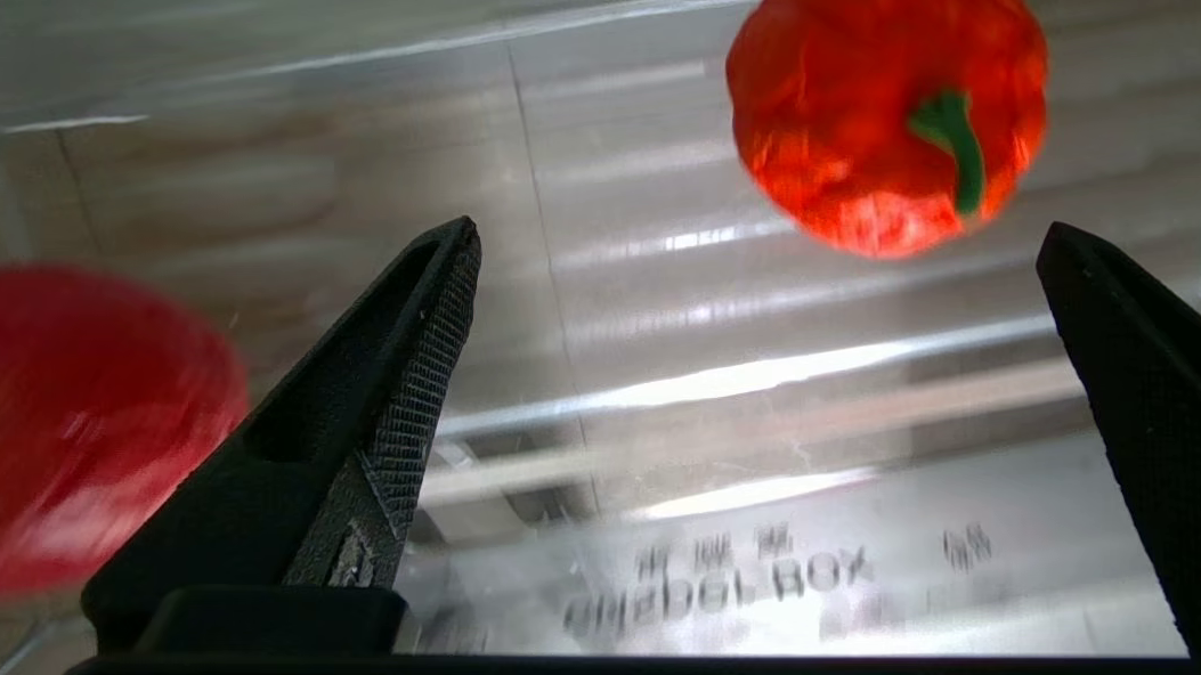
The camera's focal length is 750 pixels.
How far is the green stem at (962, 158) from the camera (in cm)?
16.7
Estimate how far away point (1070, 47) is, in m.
0.290
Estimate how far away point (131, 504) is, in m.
0.170
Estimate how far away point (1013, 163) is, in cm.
17.3
